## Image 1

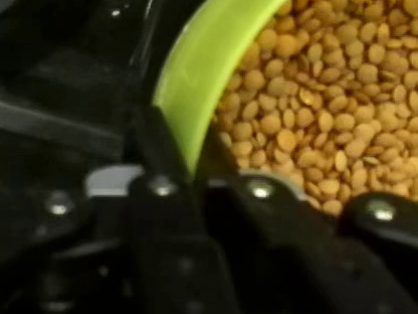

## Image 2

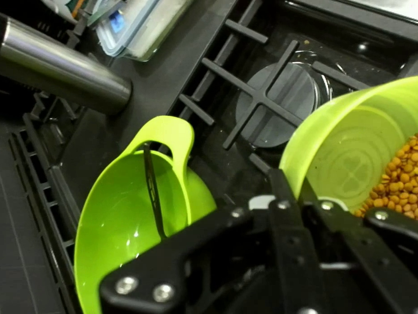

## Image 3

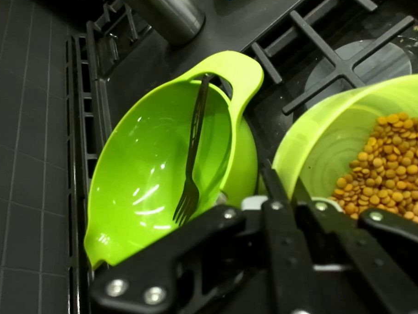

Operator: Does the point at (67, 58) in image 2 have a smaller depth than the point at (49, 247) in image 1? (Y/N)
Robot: N
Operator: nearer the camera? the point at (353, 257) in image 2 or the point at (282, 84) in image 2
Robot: the point at (353, 257) in image 2
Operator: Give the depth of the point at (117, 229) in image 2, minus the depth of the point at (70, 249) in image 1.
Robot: 283 mm
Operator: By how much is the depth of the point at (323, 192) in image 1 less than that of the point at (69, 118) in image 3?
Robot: 435 mm
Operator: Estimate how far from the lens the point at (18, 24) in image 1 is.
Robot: around 276 mm
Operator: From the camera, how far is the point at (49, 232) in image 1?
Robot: around 111 mm
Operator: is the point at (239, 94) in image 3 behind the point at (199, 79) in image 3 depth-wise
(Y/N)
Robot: N
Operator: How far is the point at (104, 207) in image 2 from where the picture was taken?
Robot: around 400 mm
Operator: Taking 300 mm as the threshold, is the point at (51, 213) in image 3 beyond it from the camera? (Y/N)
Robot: Y
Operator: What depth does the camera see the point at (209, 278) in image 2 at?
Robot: around 107 mm
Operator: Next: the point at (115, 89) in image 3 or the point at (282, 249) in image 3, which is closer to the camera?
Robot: the point at (282, 249) in image 3
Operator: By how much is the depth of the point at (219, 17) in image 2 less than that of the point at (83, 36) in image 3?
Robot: 366 mm
